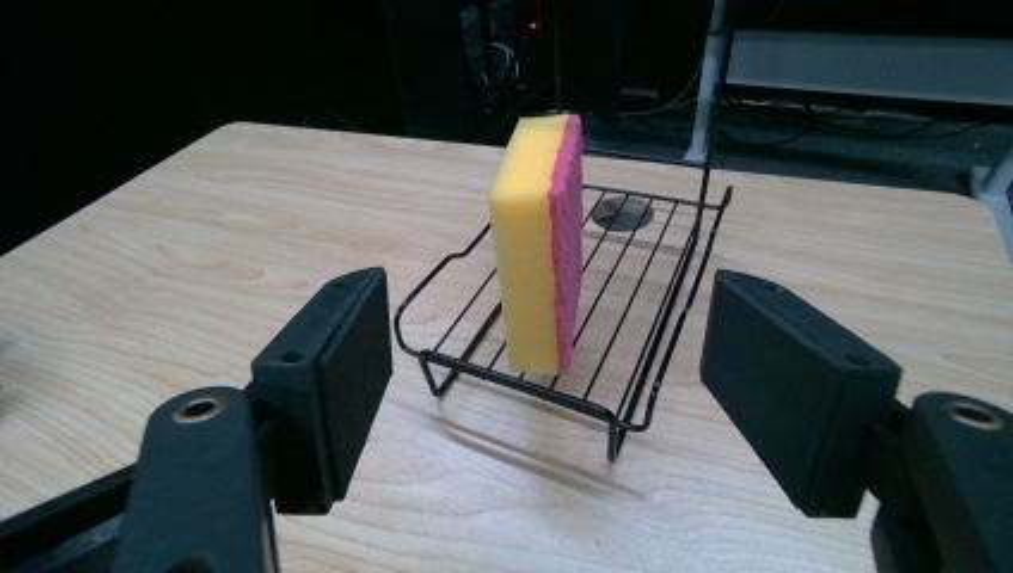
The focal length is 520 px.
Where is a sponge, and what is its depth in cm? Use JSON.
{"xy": [536, 196], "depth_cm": 19.7}
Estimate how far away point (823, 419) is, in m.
0.070
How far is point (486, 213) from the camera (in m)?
0.449
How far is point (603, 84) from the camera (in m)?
1.555
